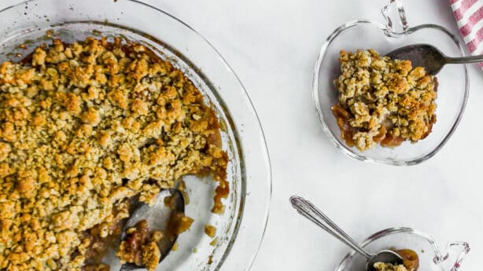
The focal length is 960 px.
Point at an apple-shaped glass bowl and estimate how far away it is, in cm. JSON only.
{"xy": [385, 45], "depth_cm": 66.7}
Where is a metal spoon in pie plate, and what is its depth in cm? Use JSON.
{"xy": [166, 243], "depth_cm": 65.5}
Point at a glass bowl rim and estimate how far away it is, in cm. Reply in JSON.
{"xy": [437, 261], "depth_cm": 68.3}
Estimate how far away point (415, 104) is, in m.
0.647
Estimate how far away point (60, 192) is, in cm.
63.2
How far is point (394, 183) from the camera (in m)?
0.683
